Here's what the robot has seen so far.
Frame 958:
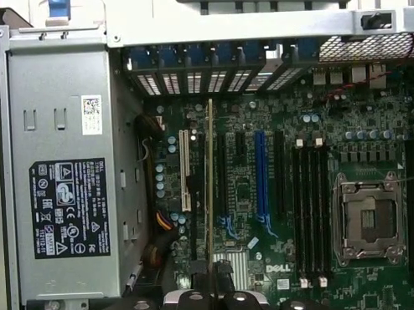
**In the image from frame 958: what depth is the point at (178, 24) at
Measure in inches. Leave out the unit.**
8.3

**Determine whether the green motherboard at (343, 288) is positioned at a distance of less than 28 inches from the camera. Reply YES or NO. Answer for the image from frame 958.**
YES.

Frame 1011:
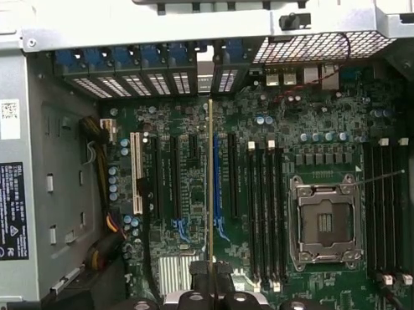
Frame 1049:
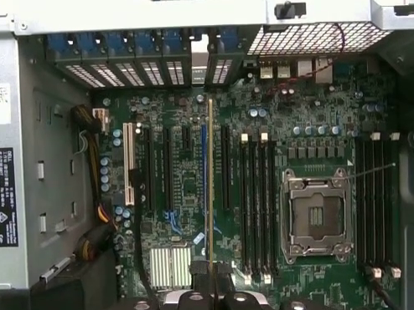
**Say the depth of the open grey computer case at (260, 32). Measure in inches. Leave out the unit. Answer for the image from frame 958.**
8.4

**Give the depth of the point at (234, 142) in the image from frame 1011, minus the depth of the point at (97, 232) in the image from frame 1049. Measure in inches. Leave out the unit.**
2.4

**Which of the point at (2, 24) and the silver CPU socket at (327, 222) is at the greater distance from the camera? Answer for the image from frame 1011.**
silver CPU socket at (327, 222)

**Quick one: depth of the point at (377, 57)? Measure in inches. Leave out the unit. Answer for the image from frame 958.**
12.8

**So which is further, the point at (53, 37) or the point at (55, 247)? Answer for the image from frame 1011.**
point at (55, 247)

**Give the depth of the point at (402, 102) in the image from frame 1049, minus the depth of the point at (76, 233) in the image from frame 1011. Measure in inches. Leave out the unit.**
3.0

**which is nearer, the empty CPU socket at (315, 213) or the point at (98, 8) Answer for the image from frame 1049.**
point at (98, 8)

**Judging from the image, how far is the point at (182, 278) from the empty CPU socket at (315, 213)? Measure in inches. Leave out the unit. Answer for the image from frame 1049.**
6.2

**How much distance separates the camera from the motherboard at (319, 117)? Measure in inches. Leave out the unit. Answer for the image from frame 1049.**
14.3

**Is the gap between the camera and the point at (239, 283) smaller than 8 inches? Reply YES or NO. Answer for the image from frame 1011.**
NO.

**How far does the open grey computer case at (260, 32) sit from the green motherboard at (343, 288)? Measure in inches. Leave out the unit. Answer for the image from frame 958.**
11.7

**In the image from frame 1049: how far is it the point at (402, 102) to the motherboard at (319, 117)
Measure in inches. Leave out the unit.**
3.4

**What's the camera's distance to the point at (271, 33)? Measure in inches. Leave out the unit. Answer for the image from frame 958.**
8.4

